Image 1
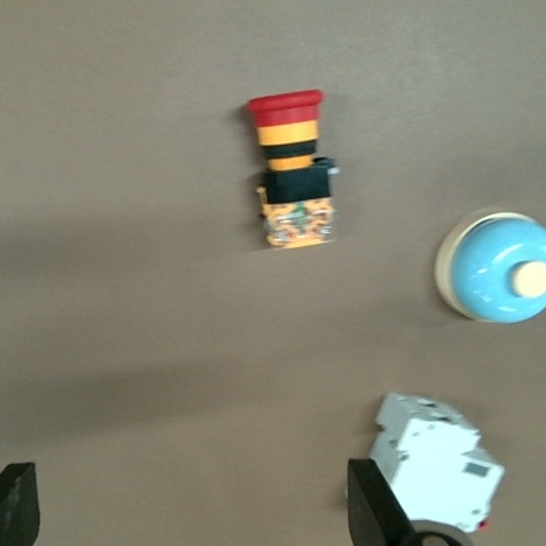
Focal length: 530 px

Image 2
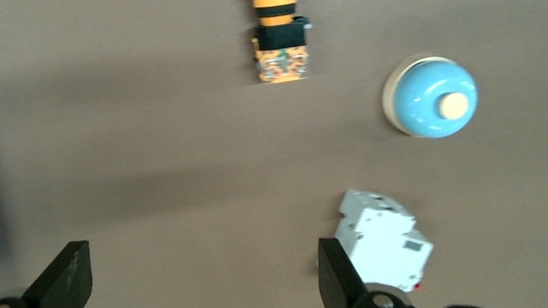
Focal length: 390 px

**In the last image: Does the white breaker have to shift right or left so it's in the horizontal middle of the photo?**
Left

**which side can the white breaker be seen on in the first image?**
Right

